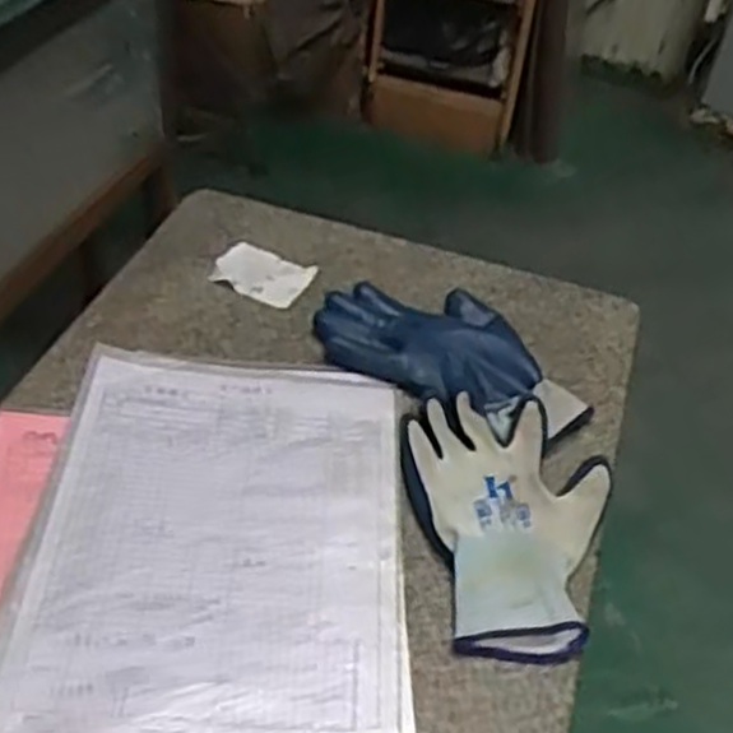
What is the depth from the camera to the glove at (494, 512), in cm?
64.6
